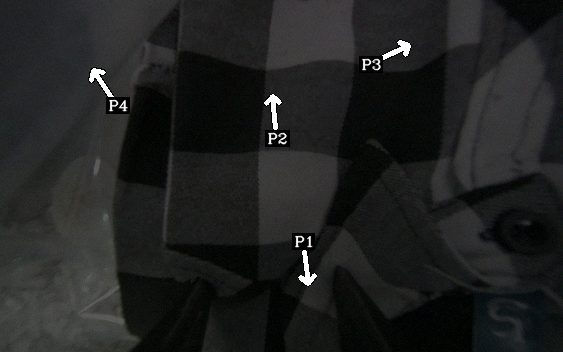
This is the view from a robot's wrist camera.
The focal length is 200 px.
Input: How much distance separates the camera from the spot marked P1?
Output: 0.101 meters
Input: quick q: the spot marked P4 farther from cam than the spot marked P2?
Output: yes
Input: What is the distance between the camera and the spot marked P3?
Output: 0.089 meters
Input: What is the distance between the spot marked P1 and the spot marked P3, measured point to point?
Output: 0.116 meters
